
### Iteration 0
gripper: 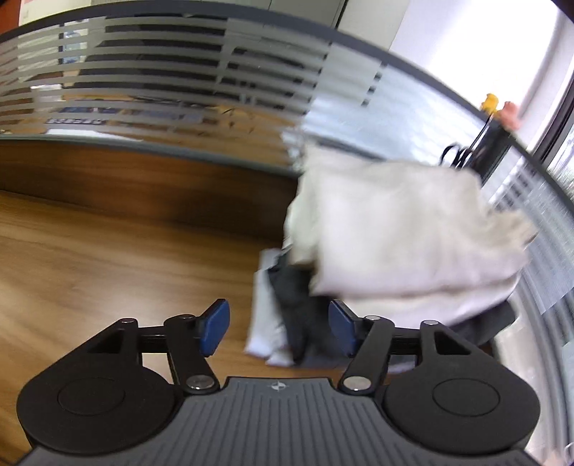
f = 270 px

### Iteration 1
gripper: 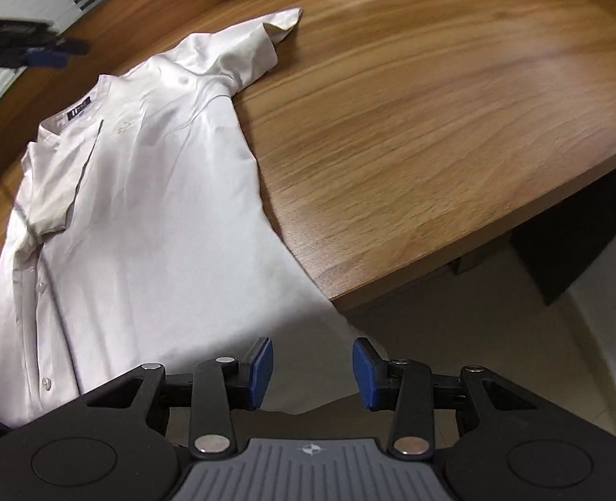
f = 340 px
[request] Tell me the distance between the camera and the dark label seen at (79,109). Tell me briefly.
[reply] 403 millimetres, roughly.
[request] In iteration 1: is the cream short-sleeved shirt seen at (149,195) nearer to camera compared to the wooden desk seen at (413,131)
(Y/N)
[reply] N.
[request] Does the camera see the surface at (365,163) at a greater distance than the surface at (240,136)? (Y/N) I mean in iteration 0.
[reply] N.
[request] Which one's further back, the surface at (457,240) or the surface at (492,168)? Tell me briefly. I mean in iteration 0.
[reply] The surface at (492,168) is further away.
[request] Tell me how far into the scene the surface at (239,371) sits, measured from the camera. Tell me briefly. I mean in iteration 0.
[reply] Its depth is about 284 millimetres.
